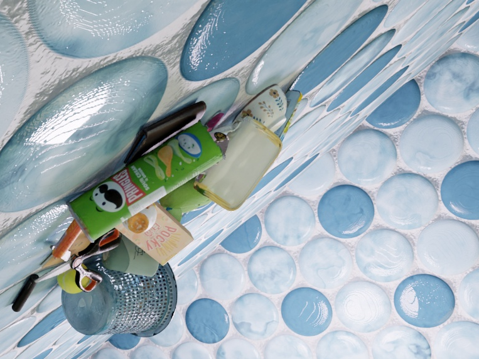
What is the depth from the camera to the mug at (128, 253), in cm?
120.2
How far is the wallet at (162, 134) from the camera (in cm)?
86.0
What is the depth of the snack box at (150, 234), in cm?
109.6
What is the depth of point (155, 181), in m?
0.816
